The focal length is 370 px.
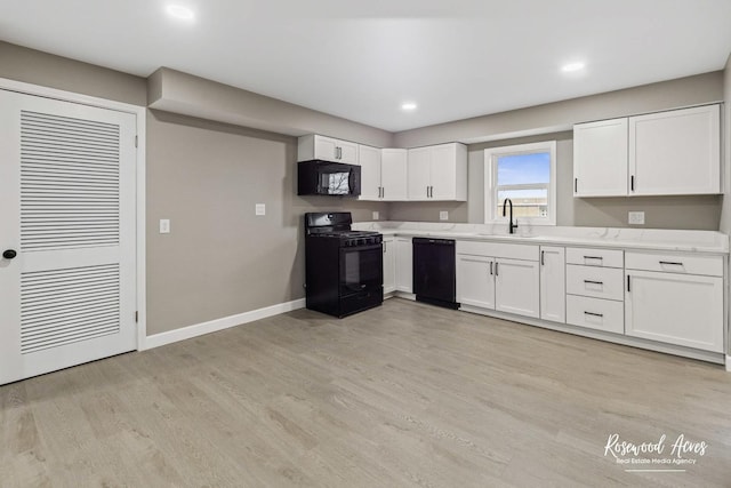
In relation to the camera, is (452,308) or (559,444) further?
(452,308)

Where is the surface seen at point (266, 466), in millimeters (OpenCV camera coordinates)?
(-478, 1077, 1788)

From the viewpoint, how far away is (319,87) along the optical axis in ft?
11.7

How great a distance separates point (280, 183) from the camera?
14.4 feet

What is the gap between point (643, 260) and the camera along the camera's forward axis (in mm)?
3275

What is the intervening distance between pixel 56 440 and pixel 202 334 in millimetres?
1724

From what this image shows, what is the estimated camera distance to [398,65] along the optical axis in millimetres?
3092

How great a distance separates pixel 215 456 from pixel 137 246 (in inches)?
84.9

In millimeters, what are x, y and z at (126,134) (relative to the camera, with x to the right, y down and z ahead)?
(-2052, -940, 3172)

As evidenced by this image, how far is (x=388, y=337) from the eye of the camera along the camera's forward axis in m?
3.63

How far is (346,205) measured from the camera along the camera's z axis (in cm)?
522

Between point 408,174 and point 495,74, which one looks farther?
point 408,174

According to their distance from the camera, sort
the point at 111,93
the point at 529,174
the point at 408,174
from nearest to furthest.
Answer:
the point at 111,93
the point at 529,174
the point at 408,174

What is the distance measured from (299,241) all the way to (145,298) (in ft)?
5.98

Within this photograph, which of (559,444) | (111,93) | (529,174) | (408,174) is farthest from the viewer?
(408,174)

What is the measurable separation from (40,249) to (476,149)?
4719 millimetres

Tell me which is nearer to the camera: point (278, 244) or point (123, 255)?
point (123, 255)

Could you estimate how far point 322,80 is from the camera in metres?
3.40

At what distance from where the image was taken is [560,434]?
204cm

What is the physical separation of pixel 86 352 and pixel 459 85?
4.04 meters

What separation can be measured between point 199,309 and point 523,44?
365cm

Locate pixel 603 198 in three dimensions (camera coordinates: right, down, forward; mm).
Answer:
(2529, -485, 3928)

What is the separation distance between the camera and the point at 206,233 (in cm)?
373
